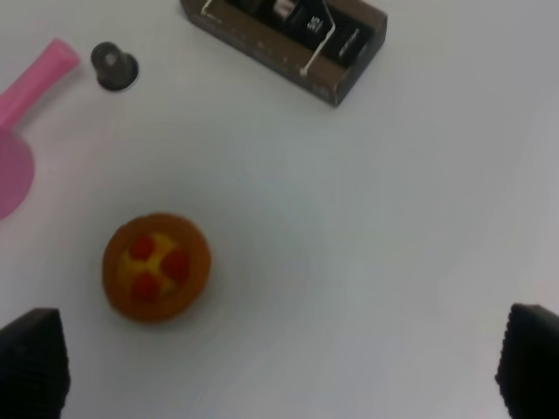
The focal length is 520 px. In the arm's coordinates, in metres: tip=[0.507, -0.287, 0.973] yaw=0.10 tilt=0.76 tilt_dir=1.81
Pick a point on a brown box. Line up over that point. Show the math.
Brown box: at (327, 78)
Where the gripper would land: (332, 387)
Error right in the image ≈ 0.005 m
Error up in the image ≈ 0.201 m
Image right, in the arm's axes = (cos(yaw), sin(yaw)) = (cos(0.10), sin(0.10)) = (0.995, 0.100)
Image up, in the arm's axes = (-sin(yaw), cos(yaw)) = (-0.100, 0.995)
Move = error right × image right + error up × image up = 0.005 × (0.995, 0.100) + 0.201 × (-0.100, 0.995) = (-0.015, 0.200) m
New position = tip + move = (0.507, -0.287) + (-0.015, 0.200) = (0.492, -0.087) m
Length of the move = √((-0.015)² + 0.200²) = 0.201 m
Lined up to begin with (within 0.02 m)? 0.201 ≥ 0.02, so no
